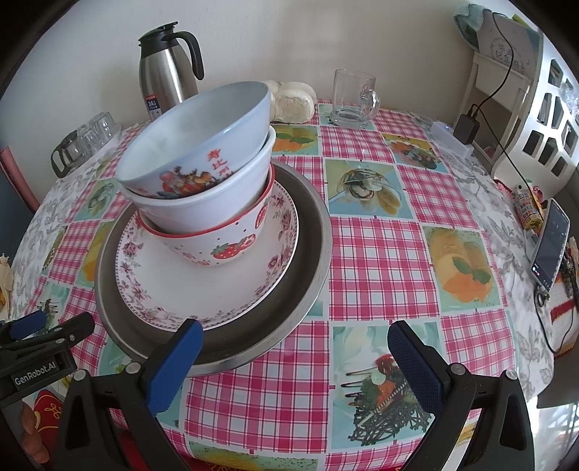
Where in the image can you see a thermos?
[167, 73]

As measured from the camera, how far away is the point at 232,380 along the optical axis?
0.164 meters

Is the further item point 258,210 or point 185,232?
point 258,210

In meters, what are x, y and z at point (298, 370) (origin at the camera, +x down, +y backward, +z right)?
(0.098, -0.171, 0.004)

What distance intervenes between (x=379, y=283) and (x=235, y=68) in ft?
2.041

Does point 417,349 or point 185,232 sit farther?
point 185,232

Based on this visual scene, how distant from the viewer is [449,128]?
0.379 m

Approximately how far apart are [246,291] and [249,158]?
0.332 ft

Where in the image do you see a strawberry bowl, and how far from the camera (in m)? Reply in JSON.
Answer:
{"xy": [231, 242], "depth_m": 0.153}

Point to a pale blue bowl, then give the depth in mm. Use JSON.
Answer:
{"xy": [195, 137], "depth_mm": 151}

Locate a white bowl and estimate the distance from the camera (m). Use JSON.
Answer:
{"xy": [216, 202], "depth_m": 0.113}

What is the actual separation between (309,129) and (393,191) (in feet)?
0.666

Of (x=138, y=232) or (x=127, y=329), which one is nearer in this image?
(x=127, y=329)

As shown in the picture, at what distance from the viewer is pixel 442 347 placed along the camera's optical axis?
0.176 meters

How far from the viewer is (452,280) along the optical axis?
21.4 cm

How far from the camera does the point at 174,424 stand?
13.4 centimetres

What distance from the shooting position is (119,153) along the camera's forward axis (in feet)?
1.290

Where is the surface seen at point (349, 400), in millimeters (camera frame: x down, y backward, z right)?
(123, -154, 48)

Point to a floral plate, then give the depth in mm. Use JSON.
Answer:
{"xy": [216, 286], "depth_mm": 178}

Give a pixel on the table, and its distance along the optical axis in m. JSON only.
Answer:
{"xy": [380, 253], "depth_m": 0.234}

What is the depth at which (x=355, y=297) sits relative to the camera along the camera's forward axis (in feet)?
0.685

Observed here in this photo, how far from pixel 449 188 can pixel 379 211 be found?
16.7 centimetres

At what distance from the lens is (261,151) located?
12.3cm
